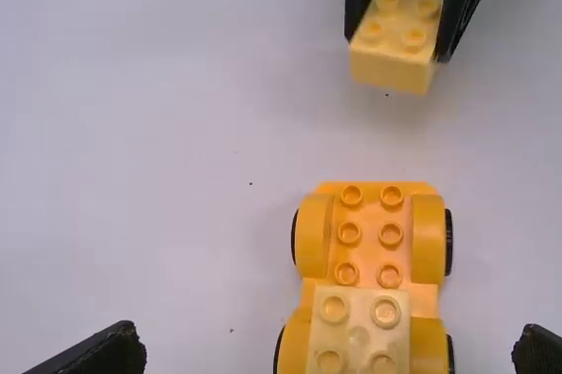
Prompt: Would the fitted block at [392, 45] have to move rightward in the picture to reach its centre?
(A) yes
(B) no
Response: B

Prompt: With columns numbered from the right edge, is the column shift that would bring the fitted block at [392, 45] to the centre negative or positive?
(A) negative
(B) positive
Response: B

